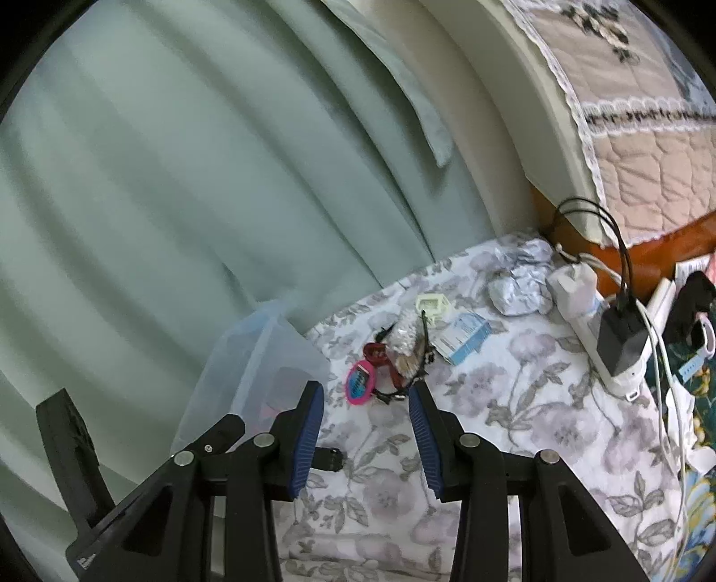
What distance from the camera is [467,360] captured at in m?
0.340

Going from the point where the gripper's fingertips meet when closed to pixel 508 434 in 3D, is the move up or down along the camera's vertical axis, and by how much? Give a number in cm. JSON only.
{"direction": "down", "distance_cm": 9.1}

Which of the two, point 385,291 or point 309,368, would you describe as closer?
point 309,368

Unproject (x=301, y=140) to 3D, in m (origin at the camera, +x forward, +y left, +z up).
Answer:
(0.316, 0.083, 0.237)

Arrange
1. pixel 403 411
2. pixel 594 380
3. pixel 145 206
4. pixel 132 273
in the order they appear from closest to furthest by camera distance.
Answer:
pixel 594 380, pixel 403 411, pixel 145 206, pixel 132 273

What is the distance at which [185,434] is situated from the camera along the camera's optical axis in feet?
1.232

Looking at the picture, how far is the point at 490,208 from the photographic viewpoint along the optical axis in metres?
0.420

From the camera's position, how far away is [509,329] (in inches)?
12.84

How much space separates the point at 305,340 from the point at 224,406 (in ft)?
0.702

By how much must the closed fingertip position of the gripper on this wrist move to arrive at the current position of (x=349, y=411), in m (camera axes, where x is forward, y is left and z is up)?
(0.278, 0.020, -0.114)

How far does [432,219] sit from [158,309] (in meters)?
0.586

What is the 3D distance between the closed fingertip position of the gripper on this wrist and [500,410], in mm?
218

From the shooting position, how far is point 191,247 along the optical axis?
0.481 m

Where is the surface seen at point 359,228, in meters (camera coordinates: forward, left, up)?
(0.435, 0.004, 0.138)

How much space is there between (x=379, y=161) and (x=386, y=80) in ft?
0.420

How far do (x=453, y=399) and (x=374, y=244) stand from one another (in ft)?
0.922

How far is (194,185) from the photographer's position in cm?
36.0

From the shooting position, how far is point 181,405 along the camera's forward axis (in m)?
0.462

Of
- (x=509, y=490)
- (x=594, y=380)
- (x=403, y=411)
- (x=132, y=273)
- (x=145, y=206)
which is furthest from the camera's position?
(x=132, y=273)

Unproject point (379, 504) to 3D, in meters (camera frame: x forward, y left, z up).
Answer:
(0.274, -0.021, -0.228)

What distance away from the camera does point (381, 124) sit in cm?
30.5

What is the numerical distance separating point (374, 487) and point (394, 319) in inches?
11.21

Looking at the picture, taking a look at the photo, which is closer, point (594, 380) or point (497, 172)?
point (594, 380)

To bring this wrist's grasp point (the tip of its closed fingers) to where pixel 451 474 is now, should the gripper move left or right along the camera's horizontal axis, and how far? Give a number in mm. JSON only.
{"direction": "right", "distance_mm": 25}

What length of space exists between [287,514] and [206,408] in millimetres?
242

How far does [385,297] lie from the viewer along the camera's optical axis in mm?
535

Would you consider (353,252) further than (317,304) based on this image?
No
